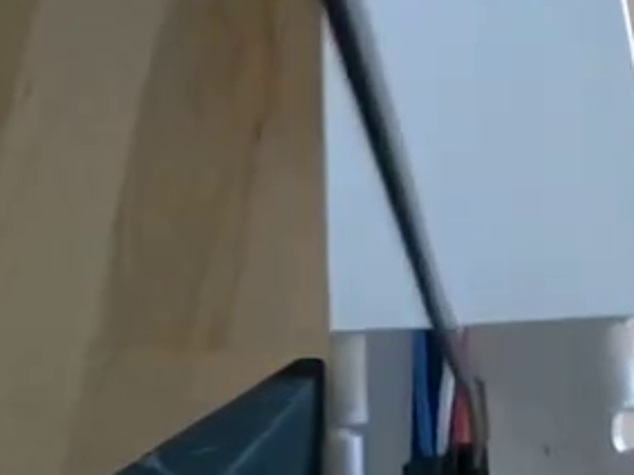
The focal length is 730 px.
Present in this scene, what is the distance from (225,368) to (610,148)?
8.6 cm

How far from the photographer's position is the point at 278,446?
80mm

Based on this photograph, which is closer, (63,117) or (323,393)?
(323,393)

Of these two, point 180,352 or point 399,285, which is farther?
point 180,352

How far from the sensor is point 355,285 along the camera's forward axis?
10.2 cm

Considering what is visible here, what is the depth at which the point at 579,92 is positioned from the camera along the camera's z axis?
106 mm

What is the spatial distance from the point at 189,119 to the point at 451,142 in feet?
0.265

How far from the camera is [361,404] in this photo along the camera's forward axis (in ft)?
0.331

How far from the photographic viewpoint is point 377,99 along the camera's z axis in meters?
0.111

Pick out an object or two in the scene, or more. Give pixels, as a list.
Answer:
- small black tie (442, 469)

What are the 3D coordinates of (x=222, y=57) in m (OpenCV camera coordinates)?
(-0.021, -0.042, 0.176)

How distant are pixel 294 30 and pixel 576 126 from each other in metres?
0.090

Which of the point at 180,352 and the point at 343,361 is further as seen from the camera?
the point at 180,352

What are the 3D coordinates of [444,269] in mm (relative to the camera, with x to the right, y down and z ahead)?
(18, 5, 100)

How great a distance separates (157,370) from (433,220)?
0.239 ft

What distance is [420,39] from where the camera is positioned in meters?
0.113

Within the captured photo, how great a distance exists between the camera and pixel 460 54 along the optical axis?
111 millimetres

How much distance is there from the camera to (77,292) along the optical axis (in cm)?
15.8
